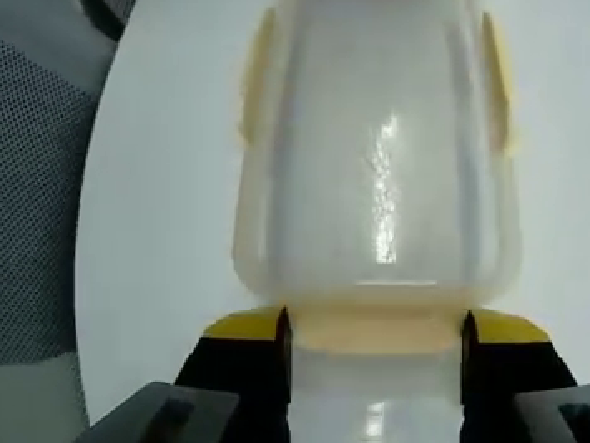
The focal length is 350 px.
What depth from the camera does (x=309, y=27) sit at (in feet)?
0.64

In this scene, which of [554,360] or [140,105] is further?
[140,105]

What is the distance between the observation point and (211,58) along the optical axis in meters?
0.21

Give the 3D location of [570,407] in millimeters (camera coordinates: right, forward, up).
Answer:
(51, 48, -42)

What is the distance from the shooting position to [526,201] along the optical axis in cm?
16.0

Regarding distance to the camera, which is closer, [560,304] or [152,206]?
[560,304]

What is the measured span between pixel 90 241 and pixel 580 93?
33.7 cm

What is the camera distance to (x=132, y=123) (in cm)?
21.7

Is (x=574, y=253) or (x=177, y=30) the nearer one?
(x=574, y=253)

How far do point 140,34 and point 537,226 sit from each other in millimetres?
305

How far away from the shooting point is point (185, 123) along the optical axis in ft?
0.68

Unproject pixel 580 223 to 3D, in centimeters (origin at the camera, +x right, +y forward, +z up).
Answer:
(15.7, 15.1, -0.8)

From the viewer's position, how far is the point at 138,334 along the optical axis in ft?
0.64

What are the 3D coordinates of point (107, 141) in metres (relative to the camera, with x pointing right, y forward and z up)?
(-0.135, 0.220, 0.048)

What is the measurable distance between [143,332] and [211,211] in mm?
88

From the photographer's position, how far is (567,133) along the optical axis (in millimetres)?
158

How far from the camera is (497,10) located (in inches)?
6.95

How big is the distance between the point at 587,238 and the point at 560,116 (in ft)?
0.25

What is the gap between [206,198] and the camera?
0.646ft

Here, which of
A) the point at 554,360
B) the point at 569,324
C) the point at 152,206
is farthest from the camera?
the point at 152,206

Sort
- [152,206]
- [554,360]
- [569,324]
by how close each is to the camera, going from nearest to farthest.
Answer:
[554,360] → [569,324] → [152,206]

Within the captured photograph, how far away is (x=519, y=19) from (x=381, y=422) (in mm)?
266

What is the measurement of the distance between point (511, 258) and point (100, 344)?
254 millimetres
